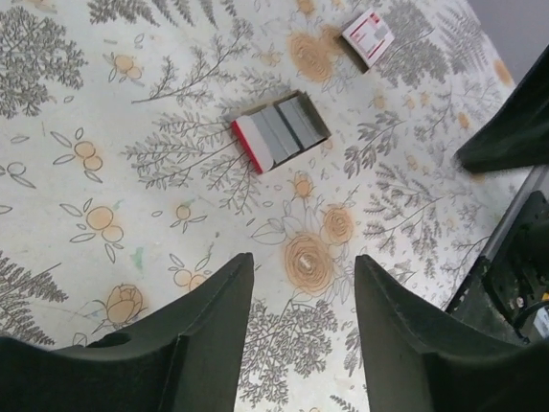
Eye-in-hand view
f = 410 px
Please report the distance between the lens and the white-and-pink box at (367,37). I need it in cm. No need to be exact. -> 37 cm
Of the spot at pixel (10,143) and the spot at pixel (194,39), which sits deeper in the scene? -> the spot at pixel (194,39)
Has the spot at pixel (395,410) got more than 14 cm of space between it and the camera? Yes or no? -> no
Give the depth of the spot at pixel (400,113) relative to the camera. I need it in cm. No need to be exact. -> 38 cm
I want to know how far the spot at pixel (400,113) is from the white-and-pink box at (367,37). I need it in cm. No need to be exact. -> 8 cm
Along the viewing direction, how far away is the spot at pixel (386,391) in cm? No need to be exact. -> 9 cm
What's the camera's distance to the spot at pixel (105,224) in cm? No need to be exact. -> 21 cm
